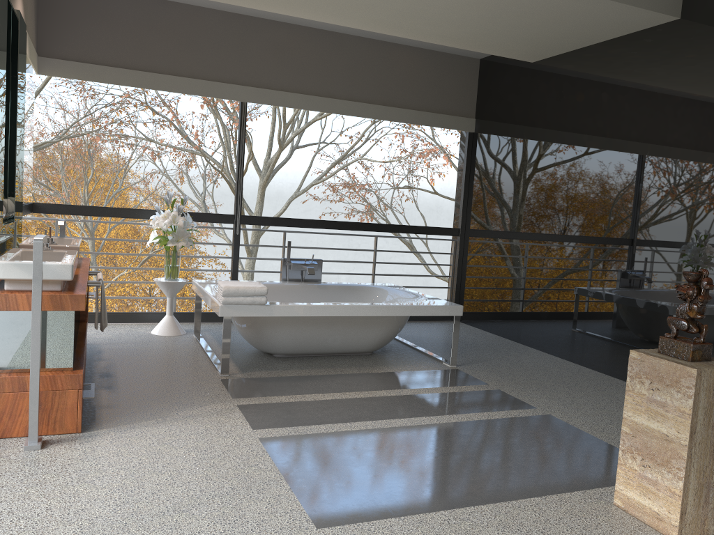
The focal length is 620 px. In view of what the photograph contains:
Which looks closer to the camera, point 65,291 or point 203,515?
point 203,515

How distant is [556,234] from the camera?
5722 mm

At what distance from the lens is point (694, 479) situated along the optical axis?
243 cm

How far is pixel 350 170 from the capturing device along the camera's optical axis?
8262 millimetres

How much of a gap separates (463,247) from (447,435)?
3.95 meters

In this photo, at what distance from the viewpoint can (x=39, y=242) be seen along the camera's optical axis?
9.25 feet

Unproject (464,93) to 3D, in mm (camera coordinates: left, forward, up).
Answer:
(-1208, 6933, 1881)

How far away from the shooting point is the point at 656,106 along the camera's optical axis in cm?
473

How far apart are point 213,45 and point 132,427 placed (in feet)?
12.8

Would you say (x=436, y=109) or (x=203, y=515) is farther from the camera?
(x=436, y=109)

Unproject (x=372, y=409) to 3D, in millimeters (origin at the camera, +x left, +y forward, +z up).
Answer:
(-97, 3805, -911)

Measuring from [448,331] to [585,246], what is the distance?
1781 millimetres

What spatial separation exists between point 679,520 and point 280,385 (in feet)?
8.20

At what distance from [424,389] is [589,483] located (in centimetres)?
154

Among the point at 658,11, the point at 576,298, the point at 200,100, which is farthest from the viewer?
the point at 200,100

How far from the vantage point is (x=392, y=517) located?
248 centimetres

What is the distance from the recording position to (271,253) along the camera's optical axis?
25.4 ft

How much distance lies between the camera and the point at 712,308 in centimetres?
425

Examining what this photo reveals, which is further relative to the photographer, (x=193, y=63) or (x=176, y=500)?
(x=193, y=63)

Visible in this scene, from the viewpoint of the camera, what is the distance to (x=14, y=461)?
2.74 metres

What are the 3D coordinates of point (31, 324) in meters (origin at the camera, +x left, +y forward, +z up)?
(1.49, 2.84, -0.29)

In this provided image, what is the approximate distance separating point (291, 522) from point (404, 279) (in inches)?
255

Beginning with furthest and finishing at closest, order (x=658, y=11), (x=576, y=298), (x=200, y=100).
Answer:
(x=200, y=100)
(x=576, y=298)
(x=658, y=11)
